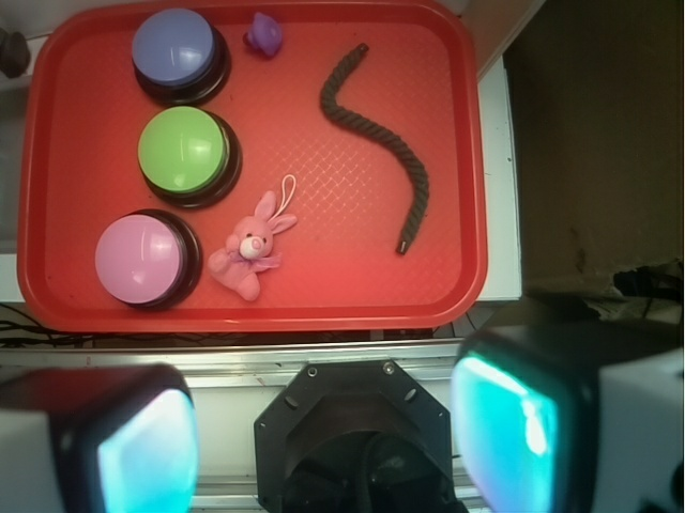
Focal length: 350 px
How far is pixel x=502, y=193 from me, looking through this camera in mm?
approximately 317 millimeters
How far is pixel x=353, y=311 from me, looking through this camera in mm?
approximately 301 millimeters
How far is pixel x=325, y=160 from me, looking through this camera in mm?
approximately 311 millimeters
How far is pixel x=191, y=227 from me, looking through this camera in mm?
approximately 304 millimeters
How far is pixel x=477, y=206 from me, looking through this camera in mm?
approximately 303 millimeters
